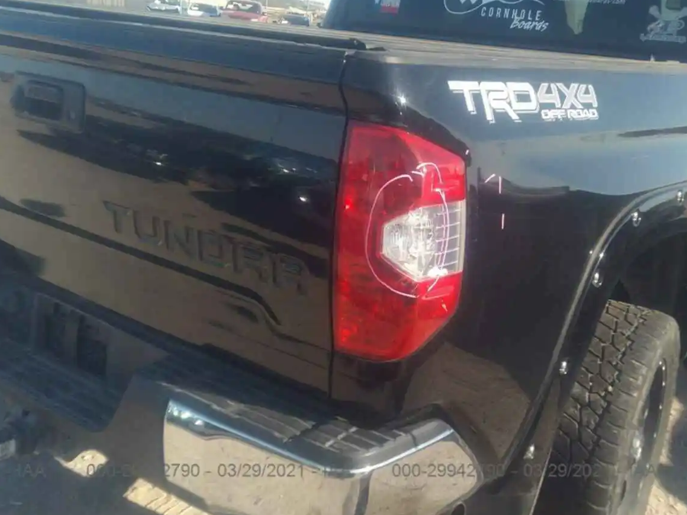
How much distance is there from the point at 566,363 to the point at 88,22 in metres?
1.47

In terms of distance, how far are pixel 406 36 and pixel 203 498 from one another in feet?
8.43

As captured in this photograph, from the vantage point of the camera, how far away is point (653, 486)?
3.30 meters

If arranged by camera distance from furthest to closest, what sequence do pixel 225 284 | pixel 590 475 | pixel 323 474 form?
pixel 590 475 > pixel 225 284 > pixel 323 474

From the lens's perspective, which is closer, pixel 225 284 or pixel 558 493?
pixel 225 284

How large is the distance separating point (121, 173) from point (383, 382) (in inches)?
33.4

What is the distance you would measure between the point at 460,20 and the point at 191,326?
2.17m

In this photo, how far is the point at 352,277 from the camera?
1741 mm

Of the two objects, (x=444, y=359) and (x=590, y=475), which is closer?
(x=444, y=359)

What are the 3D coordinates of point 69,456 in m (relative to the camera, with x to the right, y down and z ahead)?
(-1.03, 0.75, 3.26)

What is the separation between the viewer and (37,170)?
2.36 meters

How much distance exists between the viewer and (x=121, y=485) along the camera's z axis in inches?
122

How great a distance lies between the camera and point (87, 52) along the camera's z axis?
215 centimetres

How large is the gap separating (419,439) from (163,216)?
2.65 feet

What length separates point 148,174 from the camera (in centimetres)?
206

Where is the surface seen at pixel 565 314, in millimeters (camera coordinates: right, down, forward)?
(519, 133, 1964)

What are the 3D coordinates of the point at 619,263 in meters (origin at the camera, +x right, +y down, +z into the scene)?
(0.72, 0.02, 2.19)

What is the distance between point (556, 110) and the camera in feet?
6.56

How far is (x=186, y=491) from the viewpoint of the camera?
5.98 ft

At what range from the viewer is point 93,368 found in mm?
2405

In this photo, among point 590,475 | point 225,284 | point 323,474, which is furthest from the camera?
point 590,475

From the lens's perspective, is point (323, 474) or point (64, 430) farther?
point (64, 430)

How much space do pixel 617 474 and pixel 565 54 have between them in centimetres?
145
